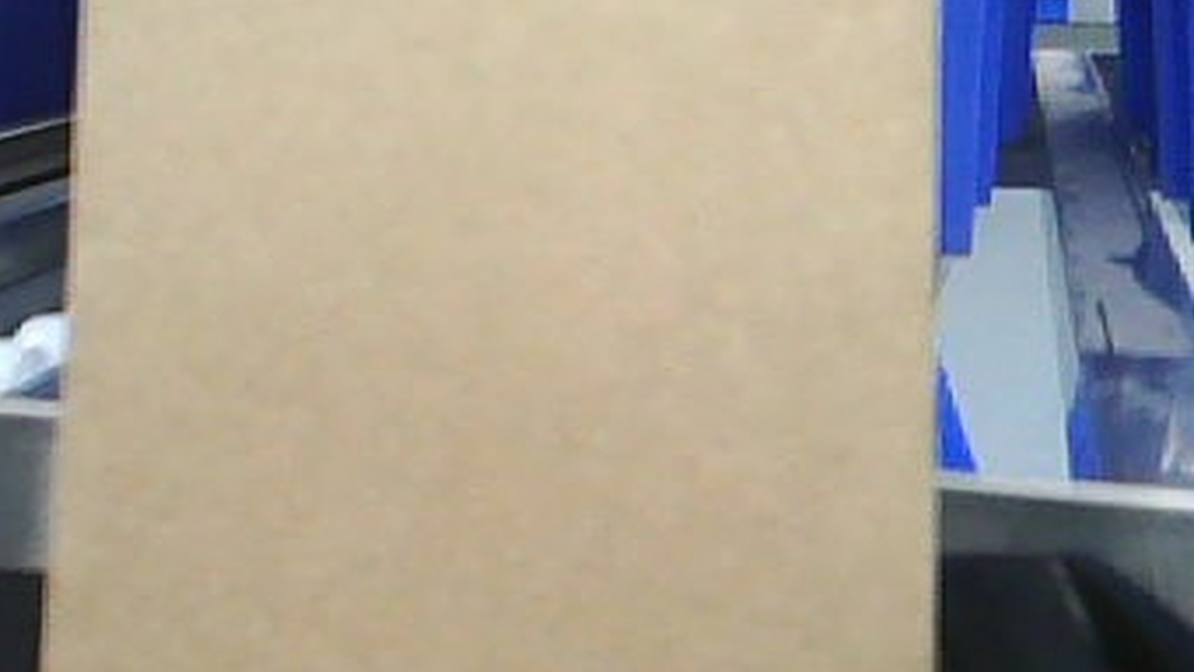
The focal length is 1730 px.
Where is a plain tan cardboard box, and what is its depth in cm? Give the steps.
Pixel: (505, 120)
Edges: (75, 255), (933, 262)
Apparent size = √((933 - 75)² + (262 - 255)²) = 858 px
Physical size ≈ 4.7 cm
Depth = focal length × physical size / apparent size = 1730 × 4.7 / 858 = 9.5 cm
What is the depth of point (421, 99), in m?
0.094
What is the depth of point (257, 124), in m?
0.095
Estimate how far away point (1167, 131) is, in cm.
79.4
